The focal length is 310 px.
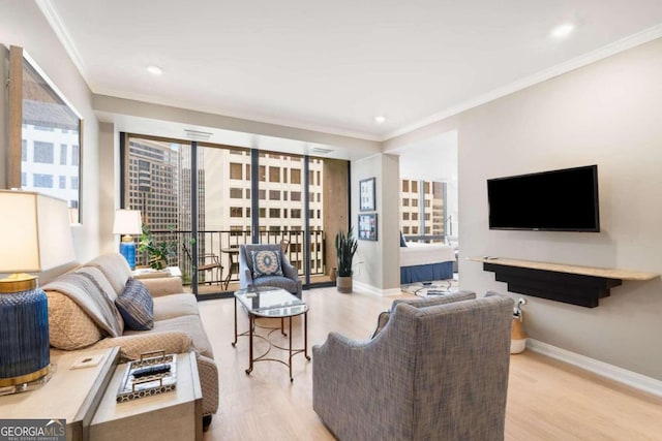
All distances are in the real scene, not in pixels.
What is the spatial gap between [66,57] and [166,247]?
250 cm

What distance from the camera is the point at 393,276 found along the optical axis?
5379 millimetres

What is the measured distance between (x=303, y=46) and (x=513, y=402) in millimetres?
3175

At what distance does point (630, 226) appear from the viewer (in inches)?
98.0

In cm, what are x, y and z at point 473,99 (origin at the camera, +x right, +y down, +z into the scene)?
(168, -143, 369)

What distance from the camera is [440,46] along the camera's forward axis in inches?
104

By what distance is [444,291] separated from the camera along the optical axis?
5.48m

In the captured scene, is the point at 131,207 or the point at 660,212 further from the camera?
the point at 131,207

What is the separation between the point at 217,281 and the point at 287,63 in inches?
163

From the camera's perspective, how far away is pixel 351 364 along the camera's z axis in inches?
63.2

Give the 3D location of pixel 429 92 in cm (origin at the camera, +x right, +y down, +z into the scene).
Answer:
(112, -146, 355)

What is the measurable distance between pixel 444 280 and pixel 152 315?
555cm

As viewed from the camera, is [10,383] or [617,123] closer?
[10,383]

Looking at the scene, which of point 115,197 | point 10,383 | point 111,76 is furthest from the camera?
point 115,197

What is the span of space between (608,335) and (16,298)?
380 cm

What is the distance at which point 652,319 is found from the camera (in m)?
2.38

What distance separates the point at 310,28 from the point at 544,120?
2379 millimetres

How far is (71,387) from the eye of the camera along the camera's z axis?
1.15m

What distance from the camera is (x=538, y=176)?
9.62 ft

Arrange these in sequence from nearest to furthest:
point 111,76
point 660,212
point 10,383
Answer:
point 10,383
point 660,212
point 111,76

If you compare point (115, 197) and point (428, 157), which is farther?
point (428, 157)

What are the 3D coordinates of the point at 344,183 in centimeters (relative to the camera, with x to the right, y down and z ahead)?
(28, -75, 632)

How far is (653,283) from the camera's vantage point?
238cm
